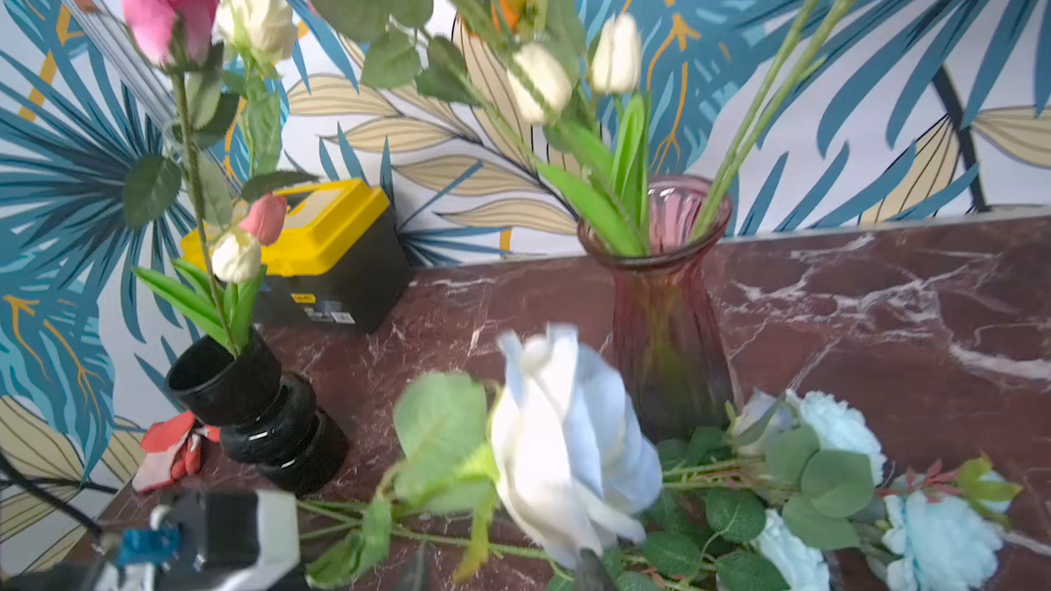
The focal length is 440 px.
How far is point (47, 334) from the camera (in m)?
0.620
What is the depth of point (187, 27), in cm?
24.1
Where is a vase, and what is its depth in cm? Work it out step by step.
Location: (667, 340)
Opposite edges: (648, 198), (714, 425)
Apparent size = √((714 − 648)² + (425 − 198)²) = 236 px
Actual size ≈ 18.5 cm
Depth = focal length × actual size / apparent size = 440 × 18.5 / 236 = 34.5 cm
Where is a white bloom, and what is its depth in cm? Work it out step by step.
Location: (576, 460)
Opposite edges: (498, 467), (634, 412)
Apparent size = √((634 − 498)² + (467 − 412)²) = 147 px
Actual size ≈ 5.3 cm
Depth = focal length × actual size / apparent size = 440 × 5.3 / 147 = 15.9 cm
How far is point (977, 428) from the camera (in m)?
0.345
